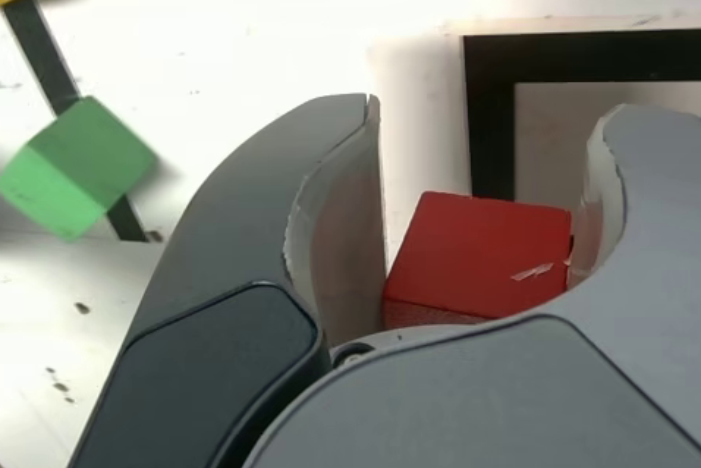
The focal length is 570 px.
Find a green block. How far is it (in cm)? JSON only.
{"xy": [84, 160], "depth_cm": 23.4}
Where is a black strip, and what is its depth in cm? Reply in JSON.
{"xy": [22, 13], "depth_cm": 23.6}
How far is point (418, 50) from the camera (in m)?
0.202
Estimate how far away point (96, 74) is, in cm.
24.5
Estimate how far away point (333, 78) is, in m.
0.218
